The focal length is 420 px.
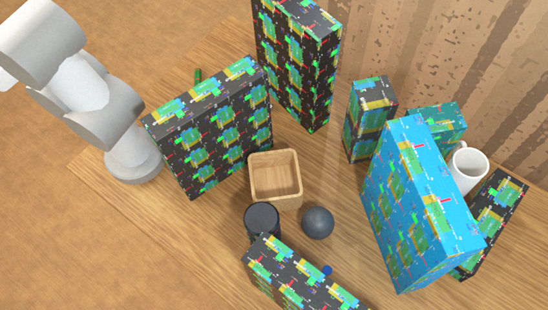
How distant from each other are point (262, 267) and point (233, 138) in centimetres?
27.6

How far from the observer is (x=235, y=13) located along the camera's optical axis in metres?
2.24

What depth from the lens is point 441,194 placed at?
22.63 inches

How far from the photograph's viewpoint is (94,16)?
2275 millimetres

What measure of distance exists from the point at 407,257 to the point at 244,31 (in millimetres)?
722

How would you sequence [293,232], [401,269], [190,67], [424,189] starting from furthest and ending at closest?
[190,67] → [293,232] → [401,269] → [424,189]

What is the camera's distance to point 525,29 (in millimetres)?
1022

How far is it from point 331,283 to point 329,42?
39.6 cm

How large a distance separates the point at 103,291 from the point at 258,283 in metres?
1.10

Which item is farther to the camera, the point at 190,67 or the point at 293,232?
the point at 190,67

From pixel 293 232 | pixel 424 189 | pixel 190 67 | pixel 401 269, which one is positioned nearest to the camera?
pixel 424 189

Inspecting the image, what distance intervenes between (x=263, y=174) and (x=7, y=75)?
0.53 m

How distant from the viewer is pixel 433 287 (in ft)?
2.63

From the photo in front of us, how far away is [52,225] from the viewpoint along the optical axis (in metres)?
1.73

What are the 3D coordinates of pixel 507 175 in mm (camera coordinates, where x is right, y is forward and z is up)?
(457, 823, -41)

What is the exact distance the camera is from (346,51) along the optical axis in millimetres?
1511

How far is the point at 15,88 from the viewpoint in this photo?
2067mm

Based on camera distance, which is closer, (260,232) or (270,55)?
(260,232)

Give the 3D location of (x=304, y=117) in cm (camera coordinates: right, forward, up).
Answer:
(6.8, 93.2, 8.4)

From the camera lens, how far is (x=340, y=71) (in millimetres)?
1616

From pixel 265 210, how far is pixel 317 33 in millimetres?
320

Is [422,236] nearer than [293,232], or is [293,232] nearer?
[422,236]

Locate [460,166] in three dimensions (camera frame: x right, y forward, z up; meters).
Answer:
(0.387, 0.872, -0.023)
